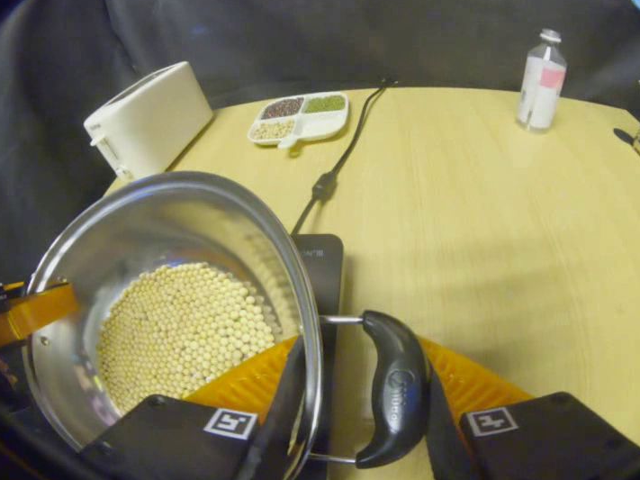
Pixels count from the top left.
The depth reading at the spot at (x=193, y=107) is 44.9 centimeters.
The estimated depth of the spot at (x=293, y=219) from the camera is 32.3 centimeters.
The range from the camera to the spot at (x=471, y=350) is 20.0 centimeters.
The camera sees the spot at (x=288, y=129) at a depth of 41.5 centimeters.
